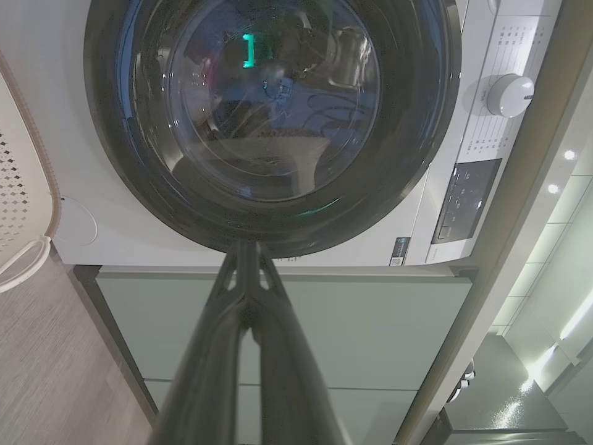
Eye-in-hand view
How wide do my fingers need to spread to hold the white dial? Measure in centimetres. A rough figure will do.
6

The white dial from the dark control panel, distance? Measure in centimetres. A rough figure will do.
18

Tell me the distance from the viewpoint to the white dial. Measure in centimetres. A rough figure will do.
39

